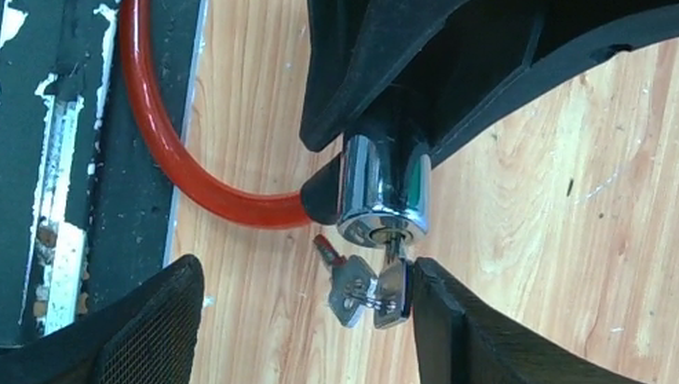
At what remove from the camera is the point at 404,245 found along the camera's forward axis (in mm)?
156

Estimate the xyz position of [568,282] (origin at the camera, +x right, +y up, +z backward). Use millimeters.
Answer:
(131, -52, -340)

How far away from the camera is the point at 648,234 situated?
35.9 cm

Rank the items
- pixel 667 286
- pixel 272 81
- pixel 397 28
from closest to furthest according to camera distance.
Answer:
pixel 397 28
pixel 272 81
pixel 667 286

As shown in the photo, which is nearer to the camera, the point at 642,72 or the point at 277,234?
the point at 277,234

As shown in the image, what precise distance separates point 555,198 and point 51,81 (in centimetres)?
25.7

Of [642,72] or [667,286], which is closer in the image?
[642,72]

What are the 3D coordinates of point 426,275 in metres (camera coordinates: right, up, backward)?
(0.018, -0.018, -0.125)

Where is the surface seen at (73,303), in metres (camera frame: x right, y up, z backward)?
(-0.111, -0.046, -0.244)

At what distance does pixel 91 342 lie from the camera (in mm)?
89

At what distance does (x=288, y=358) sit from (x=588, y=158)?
199 millimetres

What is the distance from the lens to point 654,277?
0.366 meters

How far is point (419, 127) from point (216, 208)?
109mm

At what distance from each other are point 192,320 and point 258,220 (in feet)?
0.356

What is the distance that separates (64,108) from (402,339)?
0.630 ft

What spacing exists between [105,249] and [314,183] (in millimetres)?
129

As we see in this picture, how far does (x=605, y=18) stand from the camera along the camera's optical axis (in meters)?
0.117

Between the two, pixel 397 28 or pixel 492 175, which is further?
pixel 492 175

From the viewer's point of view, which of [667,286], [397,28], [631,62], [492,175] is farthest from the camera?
[667,286]

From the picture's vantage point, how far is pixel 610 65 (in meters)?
0.332

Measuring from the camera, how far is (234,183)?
261 mm

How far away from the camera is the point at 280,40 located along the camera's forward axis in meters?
0.261

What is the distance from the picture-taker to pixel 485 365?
0.269 feet
